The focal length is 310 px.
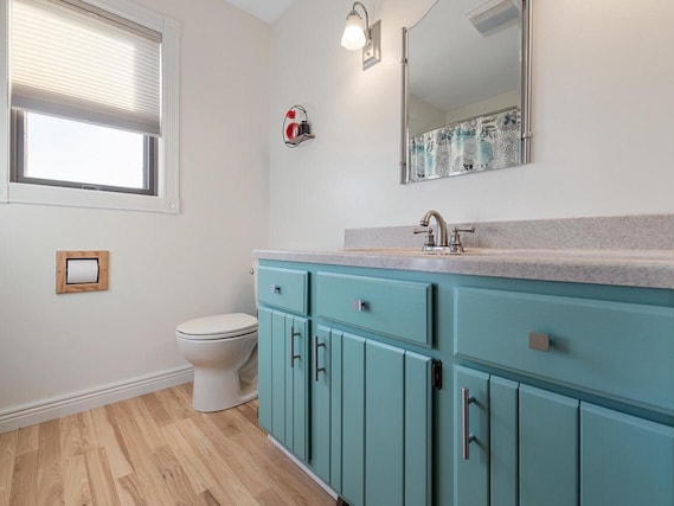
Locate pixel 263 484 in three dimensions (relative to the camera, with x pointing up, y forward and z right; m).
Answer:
(-0.87, 1.15, -0.28)

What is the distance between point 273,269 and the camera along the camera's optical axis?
124 cm

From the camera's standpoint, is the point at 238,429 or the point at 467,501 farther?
the point at 238,429

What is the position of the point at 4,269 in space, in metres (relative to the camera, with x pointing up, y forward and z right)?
(-0.08, 1.41, -1.58)

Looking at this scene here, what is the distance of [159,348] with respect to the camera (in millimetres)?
1873

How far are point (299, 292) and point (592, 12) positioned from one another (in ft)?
4.19

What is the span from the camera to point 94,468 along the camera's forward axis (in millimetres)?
1198

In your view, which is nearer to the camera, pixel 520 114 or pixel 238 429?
pixel 520 114

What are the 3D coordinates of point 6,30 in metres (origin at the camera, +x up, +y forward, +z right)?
(1.05, 1.40, -1.56)

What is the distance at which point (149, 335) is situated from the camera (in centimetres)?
184

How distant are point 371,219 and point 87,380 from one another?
1772 mm

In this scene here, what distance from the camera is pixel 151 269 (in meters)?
1.83

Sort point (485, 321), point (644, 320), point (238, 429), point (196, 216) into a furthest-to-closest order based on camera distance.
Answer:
1. point (196, 216)
2. point (238, 429)
3. point (485, 321)
4. point (644, 320)

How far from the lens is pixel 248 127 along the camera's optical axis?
2.22m

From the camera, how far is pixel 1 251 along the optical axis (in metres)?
1.41

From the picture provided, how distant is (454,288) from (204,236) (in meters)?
1.77

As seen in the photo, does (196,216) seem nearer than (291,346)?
No

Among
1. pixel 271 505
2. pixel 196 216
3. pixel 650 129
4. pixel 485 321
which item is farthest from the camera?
pixel 196 216

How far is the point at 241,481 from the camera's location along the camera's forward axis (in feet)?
3.81

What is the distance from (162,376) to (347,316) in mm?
1565

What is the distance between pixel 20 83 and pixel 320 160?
60.0 inches

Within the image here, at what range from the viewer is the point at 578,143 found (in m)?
1.00

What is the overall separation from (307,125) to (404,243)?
1.04 meters
